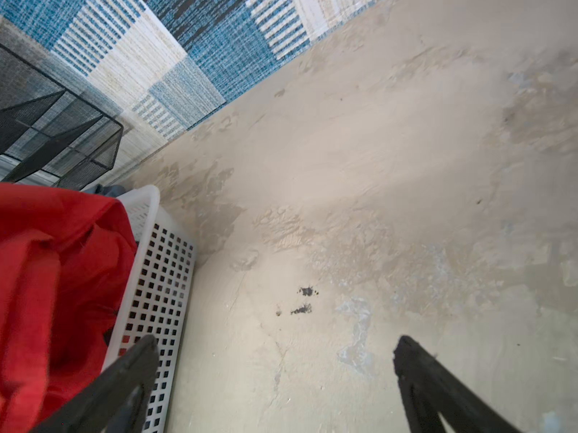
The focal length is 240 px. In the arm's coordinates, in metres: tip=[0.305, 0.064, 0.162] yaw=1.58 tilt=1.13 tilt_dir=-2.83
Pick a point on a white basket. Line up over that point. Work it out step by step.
White basket: at (159, 283)
Going straight down, the gripper lands at: (371, 366)
Offset right in the image ≈ -0.211 m
Offset up in the image ≈ 0.084 m
Image right, in the arm's axes = (cos(yaw), sin(yaw)) = (cos(1.58), sin(1.58)) = (-0.009, 1.000)
Image up, in the arm's axes = (-sin(yaw), cos(yaw)) = (-1.000, -0.009)
Move = offset right * image right + offset up * image up = -0.211 * (-0.009, 1.000) + 0.084 * (-1.000, -0.009) = (-0.082, -0.212) m
Target = tip + move = (0.305, 0.064) + (-0.082, -0.212) = (0.223, -0.148) m
Distance to move = sqrt((-0.082)^2 + (-0.212)^2) = 0.227 m
Lined up already (within 0.02 m)? 0.227 >= 0.02, so no
